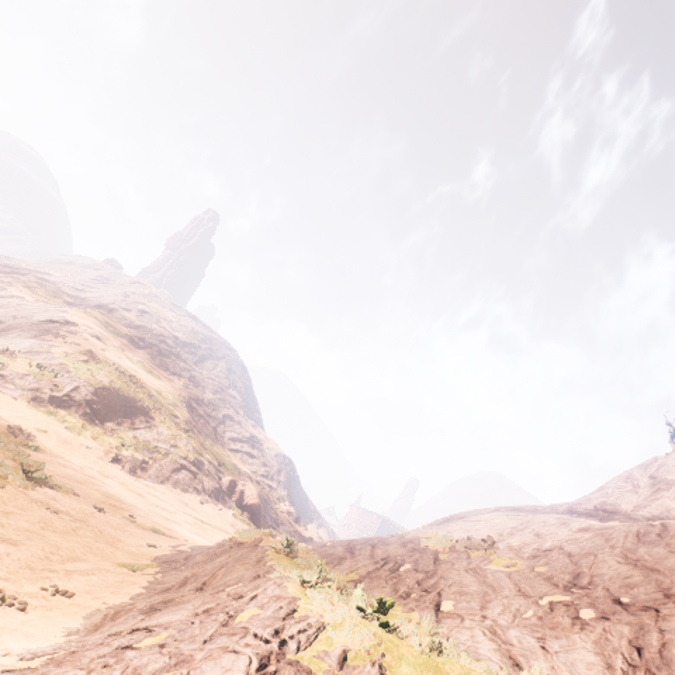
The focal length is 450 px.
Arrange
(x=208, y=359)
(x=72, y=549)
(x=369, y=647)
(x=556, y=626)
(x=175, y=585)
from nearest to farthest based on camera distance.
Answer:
1. (x=369, y=647)
2. (x=556, y=626)
3. (x=175, y=585)
4. (x=72, y=549)
5. (x=208, y=359)

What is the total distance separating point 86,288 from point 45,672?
77.5 meters

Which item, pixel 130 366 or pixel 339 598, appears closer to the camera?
pixel 339 598

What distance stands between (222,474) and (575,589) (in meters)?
38.3

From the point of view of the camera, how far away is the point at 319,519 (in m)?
77.2

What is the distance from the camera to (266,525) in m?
45.3

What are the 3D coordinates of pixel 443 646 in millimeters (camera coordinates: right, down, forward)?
(1496, 4369, 5979)

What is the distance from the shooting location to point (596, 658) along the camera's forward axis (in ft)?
21.4

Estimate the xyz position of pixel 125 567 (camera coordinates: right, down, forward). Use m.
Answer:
(-5.44, 5.95, 11.13)

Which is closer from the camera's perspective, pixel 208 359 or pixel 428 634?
pixel 428 634

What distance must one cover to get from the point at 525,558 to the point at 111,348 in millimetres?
45573

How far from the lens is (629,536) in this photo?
36.6 ft

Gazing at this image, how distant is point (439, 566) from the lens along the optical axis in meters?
10.9

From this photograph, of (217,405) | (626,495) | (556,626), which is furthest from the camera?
(217,405)

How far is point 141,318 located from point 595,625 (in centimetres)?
6861

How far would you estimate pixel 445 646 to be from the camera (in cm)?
651

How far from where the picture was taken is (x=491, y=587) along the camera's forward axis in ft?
30.6

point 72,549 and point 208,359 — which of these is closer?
point 72,549

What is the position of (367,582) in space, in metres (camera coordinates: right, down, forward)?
(0.71, 5.85, 10.18)

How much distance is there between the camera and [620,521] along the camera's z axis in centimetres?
2612

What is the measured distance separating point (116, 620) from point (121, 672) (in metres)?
3.23

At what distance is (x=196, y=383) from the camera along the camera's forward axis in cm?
6384

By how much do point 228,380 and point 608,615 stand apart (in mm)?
69748
